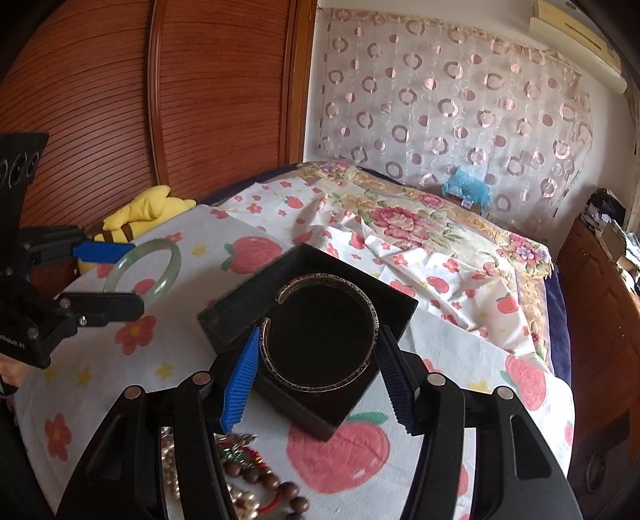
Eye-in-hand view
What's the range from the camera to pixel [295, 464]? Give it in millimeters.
139 millimeters.

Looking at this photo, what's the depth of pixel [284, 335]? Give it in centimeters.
21.5 centimeters.

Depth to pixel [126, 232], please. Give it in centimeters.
48.6 centimeters.

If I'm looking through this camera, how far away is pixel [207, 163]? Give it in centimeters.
87.9 centimeters.

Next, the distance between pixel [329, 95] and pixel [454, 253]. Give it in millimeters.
1758 millimeters.

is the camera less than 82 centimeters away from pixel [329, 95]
Nope.

